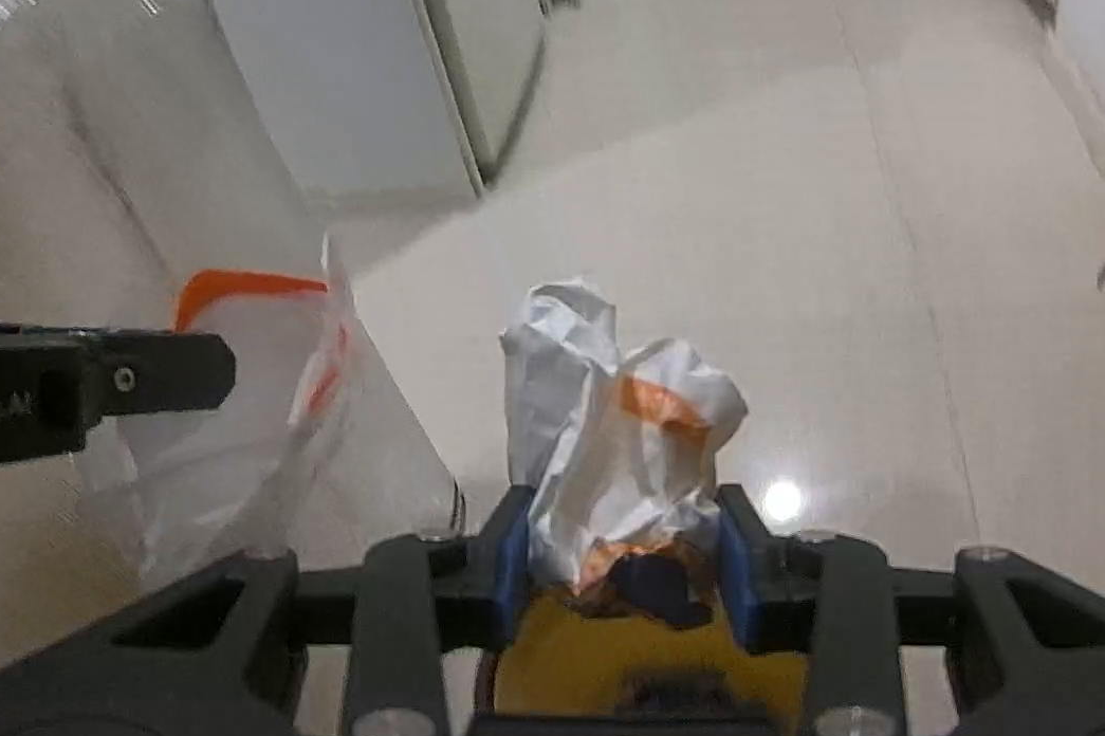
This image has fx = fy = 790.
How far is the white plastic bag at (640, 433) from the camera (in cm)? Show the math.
Real size ≈ 4.2 cm
Endpoints: (509, 442), (737, 427)
Size in the image = √((737 - 509)² + (442 - 427)²) = 228 px
Distance = focal length · real size / size in the image = 790 · 4.2 / 228 = 14.6 cm
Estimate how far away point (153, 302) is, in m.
0.402
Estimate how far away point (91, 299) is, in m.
0.350
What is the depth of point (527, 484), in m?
0.137
